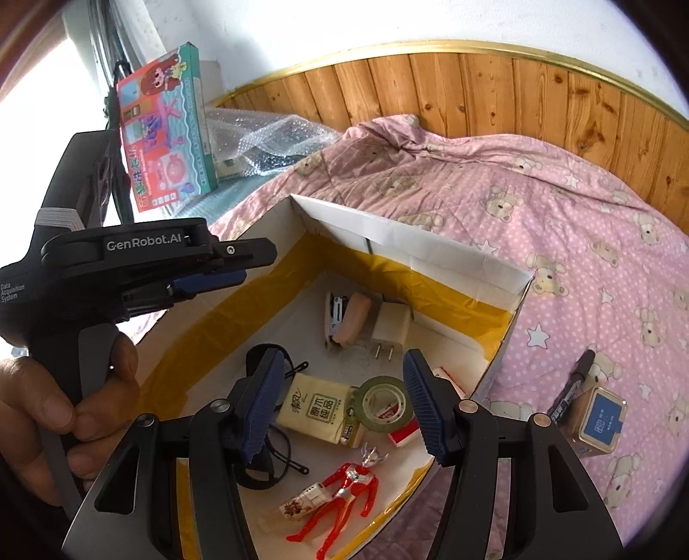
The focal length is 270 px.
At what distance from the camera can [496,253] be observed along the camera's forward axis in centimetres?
28.0

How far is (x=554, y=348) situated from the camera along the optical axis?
0.192 m

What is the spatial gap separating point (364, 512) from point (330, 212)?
253 millimetres

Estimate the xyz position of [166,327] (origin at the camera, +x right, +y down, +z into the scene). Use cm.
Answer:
(-15.3, 3.7, 19.5)

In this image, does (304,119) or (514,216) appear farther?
(304,119)

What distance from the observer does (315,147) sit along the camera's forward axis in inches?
19.93

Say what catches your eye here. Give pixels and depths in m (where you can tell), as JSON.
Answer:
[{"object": "red-and-white card", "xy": [405, 431], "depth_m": 0.184}, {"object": "cardboard box", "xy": [452, 254], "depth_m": 0.158}, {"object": "stapler", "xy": [347, 317], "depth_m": 0.261}, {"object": "black cord", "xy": [276, 457]}, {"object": "white plug adapter", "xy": [390, 330], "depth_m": 0.242}, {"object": "beige tissue packet", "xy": [312, 407], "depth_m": 0.209}]

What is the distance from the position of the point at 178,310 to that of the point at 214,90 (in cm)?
83.7

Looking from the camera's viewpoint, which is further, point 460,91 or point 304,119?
point 304,119

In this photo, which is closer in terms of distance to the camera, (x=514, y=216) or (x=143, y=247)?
(x=143, y=247)

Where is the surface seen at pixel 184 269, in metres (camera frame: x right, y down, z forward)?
(-0.072, -0.008, 0.107)

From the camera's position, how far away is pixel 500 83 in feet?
0.877

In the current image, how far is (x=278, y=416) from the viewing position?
213 mm

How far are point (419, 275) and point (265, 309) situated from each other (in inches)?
6.58

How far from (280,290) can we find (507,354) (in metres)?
0.243

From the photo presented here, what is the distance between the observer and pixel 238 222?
0.415m

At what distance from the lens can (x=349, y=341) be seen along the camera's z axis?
254 mm

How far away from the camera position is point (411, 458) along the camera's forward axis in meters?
0.179
